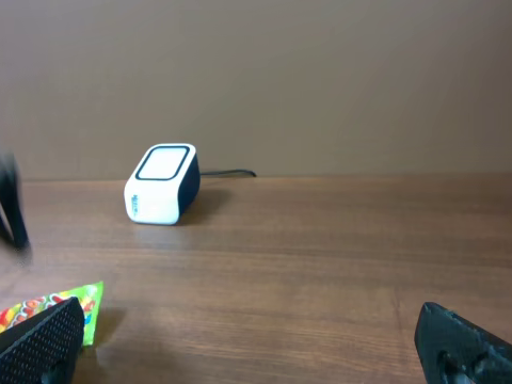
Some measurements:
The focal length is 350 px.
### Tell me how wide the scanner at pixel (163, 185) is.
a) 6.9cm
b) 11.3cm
b) 11.3cm

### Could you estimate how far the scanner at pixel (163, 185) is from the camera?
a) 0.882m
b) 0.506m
b) 0.506m

